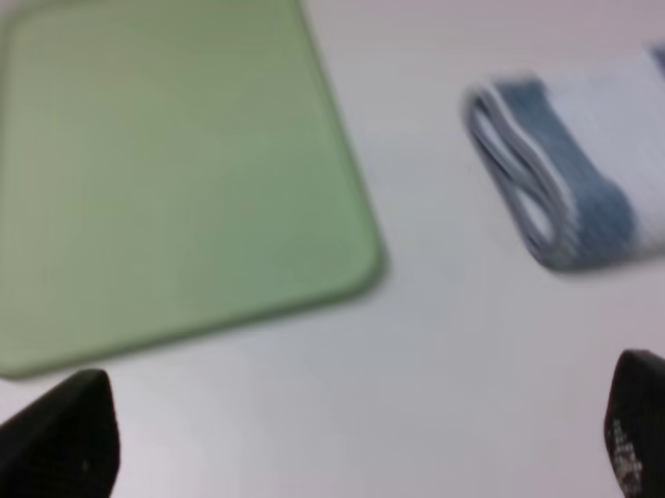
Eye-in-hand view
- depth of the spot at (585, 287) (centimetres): 40
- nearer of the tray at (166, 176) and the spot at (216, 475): spot at (216, 475)
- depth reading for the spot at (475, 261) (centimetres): 41
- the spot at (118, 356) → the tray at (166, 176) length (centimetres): 14
